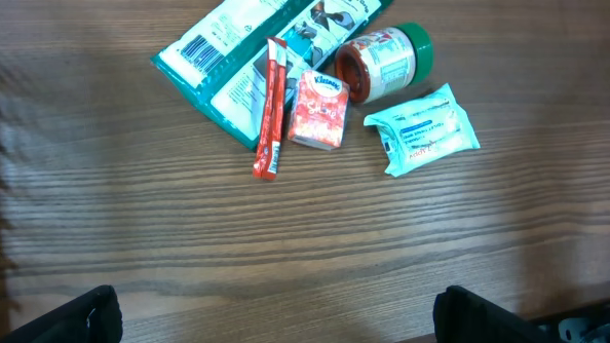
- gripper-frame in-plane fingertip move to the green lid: Right by 137 mm, then up by 65 mm
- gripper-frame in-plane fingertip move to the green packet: Left by 73 mm, then up by 34 mm
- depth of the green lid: 340 mm
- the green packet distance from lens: 345 mm
